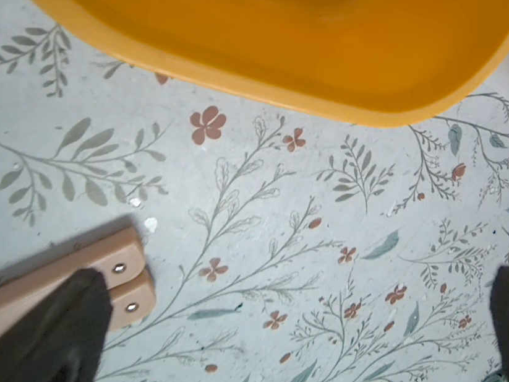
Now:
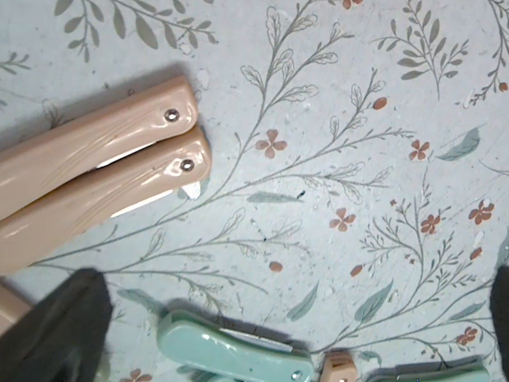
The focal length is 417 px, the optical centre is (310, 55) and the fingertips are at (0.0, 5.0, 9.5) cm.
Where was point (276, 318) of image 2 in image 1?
out of view
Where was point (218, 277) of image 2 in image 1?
out of view
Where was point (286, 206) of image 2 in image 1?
[224, 318]
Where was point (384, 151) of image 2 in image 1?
[316, 260]
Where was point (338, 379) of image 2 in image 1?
out of view
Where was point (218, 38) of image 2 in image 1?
[167, 189]
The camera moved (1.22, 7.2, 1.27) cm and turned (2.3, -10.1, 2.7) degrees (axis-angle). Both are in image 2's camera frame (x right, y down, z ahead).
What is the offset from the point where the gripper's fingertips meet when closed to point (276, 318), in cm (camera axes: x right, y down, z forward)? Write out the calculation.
Match in image 1: out of view, so can't triangulate
Depth ≈ 23.4 cm
Right of the camera ≈ -1.9 cm
Down from the camera ≈ 13.9 cm
Offset = (right, down, depth) - fingertips = (-1.9, 13.9, 23.4) - (0.0, 5.0, 9.5) = (-1.9, 8.9, 13.9) cm
Between the fingers? no
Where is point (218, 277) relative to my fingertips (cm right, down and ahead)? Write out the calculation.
Match in image 1: out of view, so can't triangulate
Depth ≈ 21.5 cm
Right of the camera ≈ -4.7 cm
Down from the camera ≈ 10.7 cm
Offset = (right, down, depth) - fingertips = (-4.7, 10.7, 21.5) - (0.0, 5.0, 9.5) = (-4.7, 5.7, 12.0) cm
Between the fingers? no
